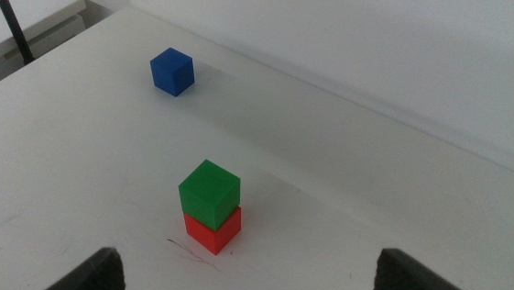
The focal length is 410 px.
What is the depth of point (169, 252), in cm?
51.2
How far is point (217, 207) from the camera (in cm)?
44.2
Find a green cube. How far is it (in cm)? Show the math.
Position in the image: (209, 187)
Opposite edges: (189, 175), (231, 212)
Apparent size = √((231 − 189)² + (212 − 175)²) = 56 px
True size ≈ 6.5 cm
Depth = focal length × true size / apparent size = 410 × 6.5 / 56 = 47.6 cm
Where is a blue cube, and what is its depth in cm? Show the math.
Position in the image: (172, 72)
Opposite edges: (155, 85), (190, 57)
Apparent size = √((190 − 155)² + (85 − 57)²) = 45 px
True size ≈ 7.7 cm
Depth = focal length × true size / apparent size = 410 × 7.7 / 45 = 70.2 cm
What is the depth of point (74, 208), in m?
0.556
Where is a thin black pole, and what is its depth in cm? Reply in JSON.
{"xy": [12, 14], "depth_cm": 75.1}
